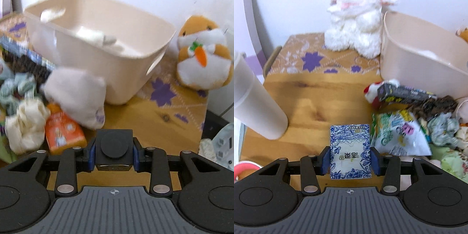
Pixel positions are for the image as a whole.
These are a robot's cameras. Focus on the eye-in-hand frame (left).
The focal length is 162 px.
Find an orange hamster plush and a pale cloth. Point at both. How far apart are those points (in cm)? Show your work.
Orange hamster plush: pixel (202, 55), depth ≈ 29.1 cm
Pale cloth: pixel (78, 95), depth ≈ 20.0 cm
Gap across the image ≈ 24.4 cm
Depth gap = 29.1 − 20.0 = 9.1 cm
Straight-line distance = √(gap across the image² + depth gap²) = √(24.4² + 9.1²) = 26.0 cm
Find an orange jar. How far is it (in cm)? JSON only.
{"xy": [63, 132], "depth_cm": 21.0}
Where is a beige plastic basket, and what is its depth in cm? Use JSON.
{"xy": [115, 73], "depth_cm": 22.5}
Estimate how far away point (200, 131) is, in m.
0.30
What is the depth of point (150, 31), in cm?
34.8
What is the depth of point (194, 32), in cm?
29.0
